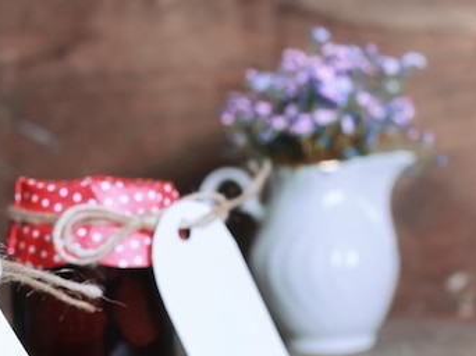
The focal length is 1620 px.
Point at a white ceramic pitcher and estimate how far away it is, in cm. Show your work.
Pixel: (324, 249)
Edge pixels: (322, 163), (330, 352)
Apparent span = √((330 - 322)² + (352 - 163)²) = 189 px
Actual span ≈ 9.9 cm
Depth = focal length × actual span / apparent span = 1620 × 9.9 / 189 = 84.9 cm
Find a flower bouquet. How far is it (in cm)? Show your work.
Pixel: (326, 106)
Edge pixels: (220, 117), (409, 98)
Apparent span = √((409 - 220)² + (117 - 98)²) = 190 px
Actual span ≈ 10.0 cm
Depth = focal length × actual span / apparent span = 1620 × 10.0 / 190 = 85.3 cm
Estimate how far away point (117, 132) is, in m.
0.961
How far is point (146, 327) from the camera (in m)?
0.626
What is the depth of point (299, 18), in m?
0.937
